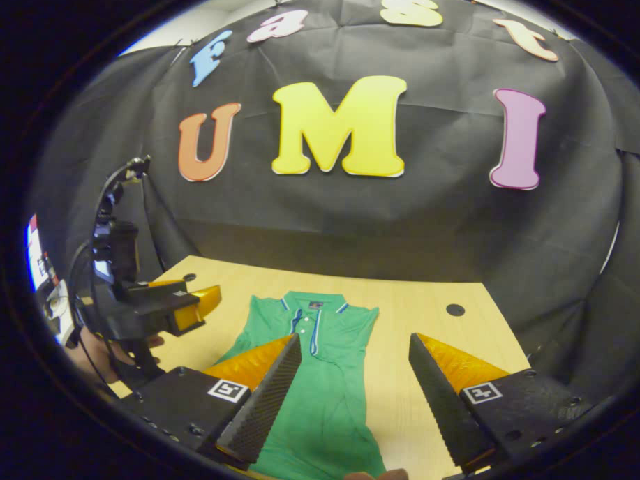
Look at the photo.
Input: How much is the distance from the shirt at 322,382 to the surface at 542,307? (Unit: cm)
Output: approx. 69.4 cm
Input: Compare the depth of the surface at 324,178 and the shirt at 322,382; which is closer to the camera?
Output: the shirt at 322,382
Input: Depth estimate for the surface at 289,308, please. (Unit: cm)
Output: approx. 54.0 cm
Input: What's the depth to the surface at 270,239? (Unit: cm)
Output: approx. 66.6 cm
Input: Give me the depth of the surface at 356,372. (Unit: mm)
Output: approx. 342 mm
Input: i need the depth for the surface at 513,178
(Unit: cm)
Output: approx. 37.9 cm
